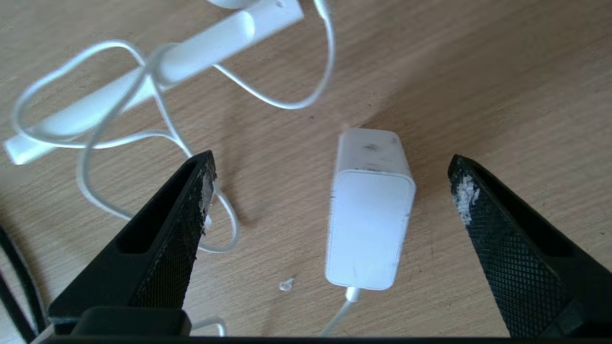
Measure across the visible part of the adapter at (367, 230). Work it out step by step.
Physical size ~ 6.6 cm
Endpoints: (360, 288), (382, 130)
Size in pixels = sqrt((382 - 360)**2 + (288 - 130)**2) = 160 px
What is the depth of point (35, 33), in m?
0.17
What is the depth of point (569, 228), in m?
0.15
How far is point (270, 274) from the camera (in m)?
0.17
